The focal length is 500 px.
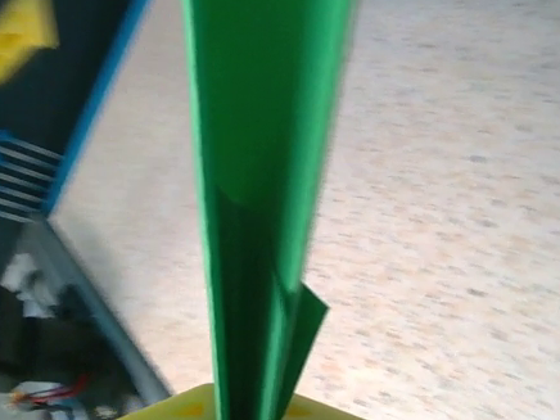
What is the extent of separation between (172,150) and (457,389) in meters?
0.354

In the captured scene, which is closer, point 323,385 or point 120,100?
point 323,385

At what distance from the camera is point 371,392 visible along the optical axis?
0.952 feet

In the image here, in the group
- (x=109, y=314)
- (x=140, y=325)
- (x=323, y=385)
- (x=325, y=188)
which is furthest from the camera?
(x=109, y=314)

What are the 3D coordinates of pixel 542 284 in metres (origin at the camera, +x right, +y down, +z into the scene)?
(0.124, 0.036, 0.249)

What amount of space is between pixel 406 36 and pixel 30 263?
0.588m

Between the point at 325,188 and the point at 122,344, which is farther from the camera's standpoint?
the point at 122,344

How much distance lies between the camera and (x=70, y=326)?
0.479 m

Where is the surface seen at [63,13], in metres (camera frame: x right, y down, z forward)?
(-0.304, -0.277, 0.684)

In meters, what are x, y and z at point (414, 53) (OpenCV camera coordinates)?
(0.087, -0.102, 0.339)

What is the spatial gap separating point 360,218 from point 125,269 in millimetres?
283

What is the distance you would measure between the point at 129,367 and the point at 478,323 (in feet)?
1.056

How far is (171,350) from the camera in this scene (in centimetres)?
42.2

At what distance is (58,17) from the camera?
681 millimetres

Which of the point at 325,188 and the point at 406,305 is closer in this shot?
the point at 406,305

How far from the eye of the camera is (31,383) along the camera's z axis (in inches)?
18.64

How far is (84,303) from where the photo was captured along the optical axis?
0.536 metres

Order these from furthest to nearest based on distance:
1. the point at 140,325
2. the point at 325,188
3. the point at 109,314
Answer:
the point at 109,314 → the point at 140,325 → the point at 325,188

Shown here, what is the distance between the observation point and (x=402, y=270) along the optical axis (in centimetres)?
30.0

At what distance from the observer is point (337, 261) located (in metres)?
0.333

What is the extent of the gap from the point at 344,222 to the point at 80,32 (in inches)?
22.08

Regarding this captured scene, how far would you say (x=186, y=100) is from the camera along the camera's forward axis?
1.706ft

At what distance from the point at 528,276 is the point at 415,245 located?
63 millimetres
